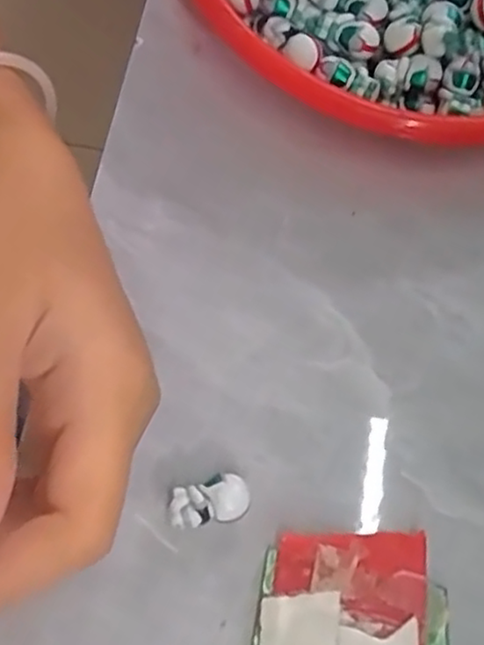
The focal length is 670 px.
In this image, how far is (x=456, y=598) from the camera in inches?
8.37

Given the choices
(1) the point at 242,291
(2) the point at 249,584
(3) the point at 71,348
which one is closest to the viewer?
(3) the point at 71,348

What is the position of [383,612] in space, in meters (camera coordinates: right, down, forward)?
(0.044, 0.088, 0.209)

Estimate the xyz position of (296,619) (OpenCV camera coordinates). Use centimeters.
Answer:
(1.7, 8.8, 20.7)

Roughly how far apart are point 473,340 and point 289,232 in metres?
0.078

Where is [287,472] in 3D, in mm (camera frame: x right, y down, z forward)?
(16, 49, 224)

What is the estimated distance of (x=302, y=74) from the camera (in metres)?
0.231

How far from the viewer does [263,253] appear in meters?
0.249

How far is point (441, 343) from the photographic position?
9.22 inches

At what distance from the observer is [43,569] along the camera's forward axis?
16.0cm

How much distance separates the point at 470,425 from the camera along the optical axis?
0.227 meters

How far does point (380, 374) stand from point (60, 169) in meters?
0.127

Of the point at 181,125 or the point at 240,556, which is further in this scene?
the point at 181,125

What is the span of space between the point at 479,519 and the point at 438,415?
3.5 cm

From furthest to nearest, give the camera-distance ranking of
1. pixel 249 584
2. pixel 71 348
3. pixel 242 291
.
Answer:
pixel 242 291 → pixel 249 584 → pixel 71 348

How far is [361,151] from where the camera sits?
241 millimetres

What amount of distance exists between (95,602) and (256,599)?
0.049m

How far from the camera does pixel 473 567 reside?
21.6 centimetres

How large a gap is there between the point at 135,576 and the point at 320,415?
0.251ft

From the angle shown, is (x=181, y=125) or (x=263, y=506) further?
(x=181, y=125)

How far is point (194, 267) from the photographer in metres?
0.247

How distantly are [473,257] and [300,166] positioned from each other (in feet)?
0.243

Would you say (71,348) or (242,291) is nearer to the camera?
(71,348)
